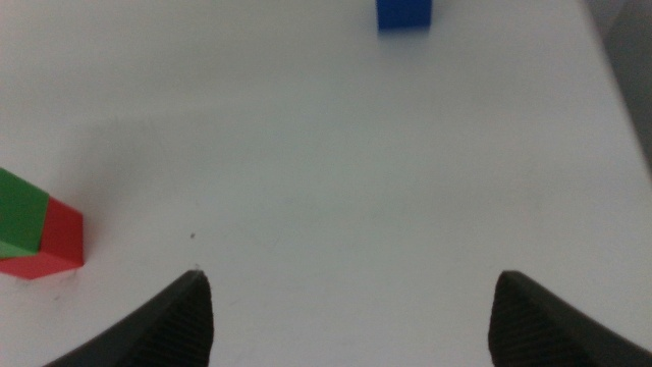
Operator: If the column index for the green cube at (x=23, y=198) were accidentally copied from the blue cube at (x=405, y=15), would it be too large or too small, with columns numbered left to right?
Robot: too large
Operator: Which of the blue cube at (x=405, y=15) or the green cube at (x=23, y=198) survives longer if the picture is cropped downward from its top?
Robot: the green cube
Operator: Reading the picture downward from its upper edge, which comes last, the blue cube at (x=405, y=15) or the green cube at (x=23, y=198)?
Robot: the green cube
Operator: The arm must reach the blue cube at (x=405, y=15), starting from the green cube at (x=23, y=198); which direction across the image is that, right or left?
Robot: right
